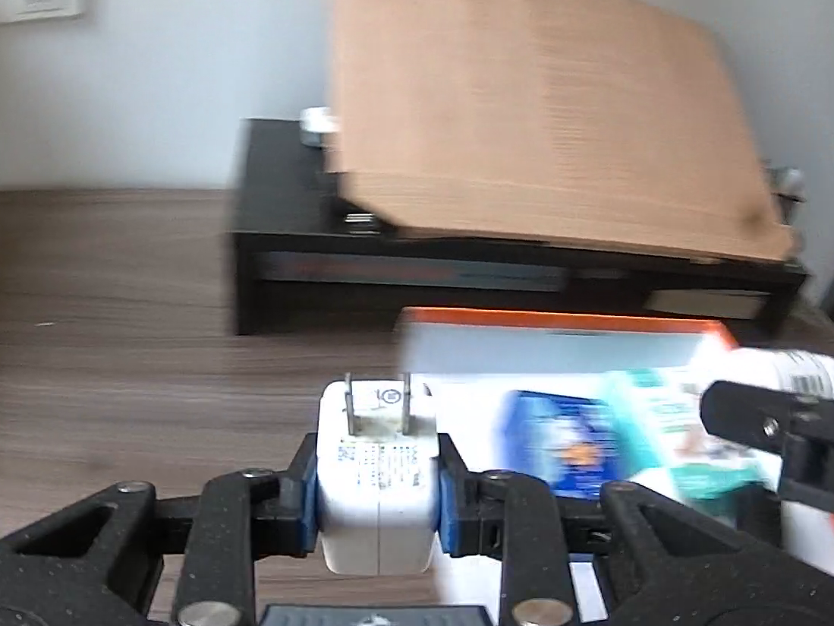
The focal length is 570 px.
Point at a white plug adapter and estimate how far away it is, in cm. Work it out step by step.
Pixel: (376, 475)
Endpoints: (317, 475), (434, 475)
Apparent span = 434 - 317 = 117 px
True span ≈ 2.4 cm
Depth = focal length * true span / apparent span = 570 * 2.4 / 117 = 11.7 cm
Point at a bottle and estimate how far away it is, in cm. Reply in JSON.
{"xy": [775, 369], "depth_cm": 13.6}
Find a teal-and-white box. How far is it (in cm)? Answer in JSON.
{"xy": [676, 430], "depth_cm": 28.5}
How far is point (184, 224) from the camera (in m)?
0.440
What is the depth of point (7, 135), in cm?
43.1
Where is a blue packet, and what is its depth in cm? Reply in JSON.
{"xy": [555, 441], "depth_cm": 26.8}
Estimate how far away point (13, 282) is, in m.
0.351
